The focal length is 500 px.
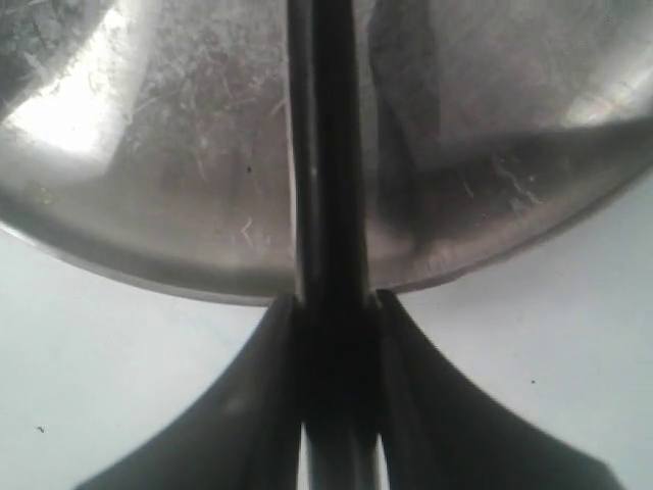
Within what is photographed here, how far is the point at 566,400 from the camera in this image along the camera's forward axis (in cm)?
17.2

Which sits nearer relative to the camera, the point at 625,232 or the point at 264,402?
the point at 264,402

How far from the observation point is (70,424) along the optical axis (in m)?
0.211

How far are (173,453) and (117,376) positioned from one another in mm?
151

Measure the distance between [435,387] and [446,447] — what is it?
0.012 meters

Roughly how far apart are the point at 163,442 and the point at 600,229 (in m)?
0.134

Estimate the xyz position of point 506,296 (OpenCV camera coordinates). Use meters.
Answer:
(0.058, 0.024, 0.161)

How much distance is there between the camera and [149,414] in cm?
20.3

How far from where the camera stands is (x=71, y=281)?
7.17 inches

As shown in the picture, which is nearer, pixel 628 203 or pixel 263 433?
pixel 263 433

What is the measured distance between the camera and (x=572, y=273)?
15.5cm

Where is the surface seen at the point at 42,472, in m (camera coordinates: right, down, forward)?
(-0.127, 0.112, 0.228)

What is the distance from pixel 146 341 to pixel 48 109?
0.091m

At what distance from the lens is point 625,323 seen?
158mm

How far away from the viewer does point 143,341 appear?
0.619ft

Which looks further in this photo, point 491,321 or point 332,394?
point 491,321

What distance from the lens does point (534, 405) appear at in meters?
0.175
